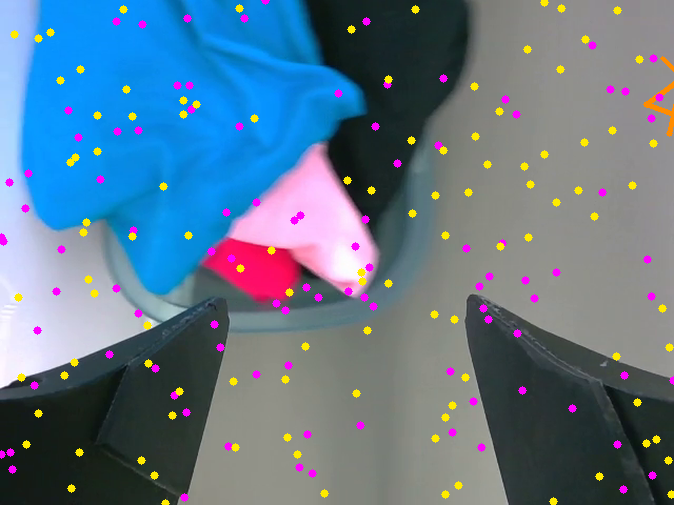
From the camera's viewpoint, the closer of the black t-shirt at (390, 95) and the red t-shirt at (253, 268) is the black t-shirt.
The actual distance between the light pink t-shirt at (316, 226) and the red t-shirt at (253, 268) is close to 6 centimeters.
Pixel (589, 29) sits 36 centimeters from the camera.
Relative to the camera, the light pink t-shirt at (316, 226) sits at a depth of 28 centimeters.
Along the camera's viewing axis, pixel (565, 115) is 36 centimeters out.
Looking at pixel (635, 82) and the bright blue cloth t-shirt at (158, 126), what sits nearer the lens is the bright blue cloth t-shirt at (158, 126).
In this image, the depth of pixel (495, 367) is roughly 12 centimeters.
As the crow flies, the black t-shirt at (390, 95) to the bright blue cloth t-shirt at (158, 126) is 14 centimeters.
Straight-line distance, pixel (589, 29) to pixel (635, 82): 6 centimeters.
